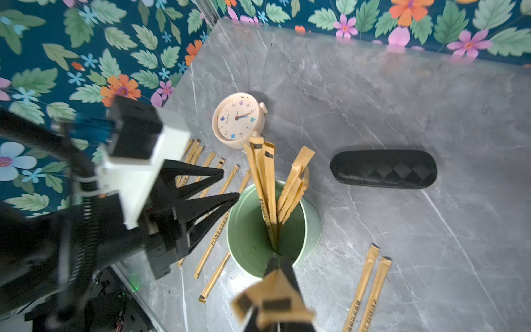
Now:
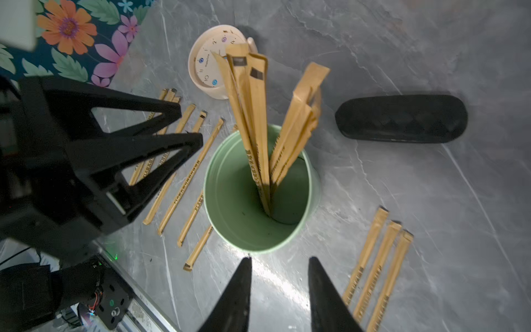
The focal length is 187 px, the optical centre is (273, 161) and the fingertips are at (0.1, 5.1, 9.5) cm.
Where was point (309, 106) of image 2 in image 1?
[300, 179]
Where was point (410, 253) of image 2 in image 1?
[401, 288]
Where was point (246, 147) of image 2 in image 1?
[260, 196]
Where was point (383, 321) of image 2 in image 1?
out of view
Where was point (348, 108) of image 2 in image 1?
[340, 159]
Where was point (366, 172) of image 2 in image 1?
[359, 212]
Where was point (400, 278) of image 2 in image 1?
[394, 312]
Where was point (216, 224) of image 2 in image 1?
[236, 257]
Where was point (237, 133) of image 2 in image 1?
[253, 185]
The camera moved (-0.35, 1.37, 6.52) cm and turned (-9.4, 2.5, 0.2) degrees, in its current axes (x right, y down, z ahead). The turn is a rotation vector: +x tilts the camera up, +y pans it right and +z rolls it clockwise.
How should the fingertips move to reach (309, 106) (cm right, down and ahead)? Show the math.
In image 1: (300, 179)
Lens distortion: small, but non-square pixels can throw off triangulation
Depth by eye ~ 12.1 cm
Right of the camera ~ 2.3 cm
Down from the camera ~ -3.3 cm
From the fingertips = (right, down, depth) - fingertips = (2.3, -3.3, 12.1) - (0.1, 5.1, 9.5) = (2.2, -8.4, 2.6) cm
If I closed now, would that point be between the fingertips? no
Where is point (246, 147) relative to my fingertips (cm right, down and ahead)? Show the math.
In image 1: (260, 196)
Lens distortion: small, but non-square pixels can throw off triangulation
Depth by eye ~ 17.4 cm
Right of the camera = (x - centre x) * depth / focal length = (246 - 273) * 17.4 / 187 = -2.5 cm
Down from the camera = (y - centre y) * depth / focal length = (147 - 161) * 17.4 / 187 = -1.3 cm
From the fingertips = (right, down, depth) - fingertips = (-2.5, -1.3, 17.4) - (0.1, 5.1, 9.5) = (-2.6, -6.4, 7.9) cm
If I closed now, would that point be between the fingertips? no
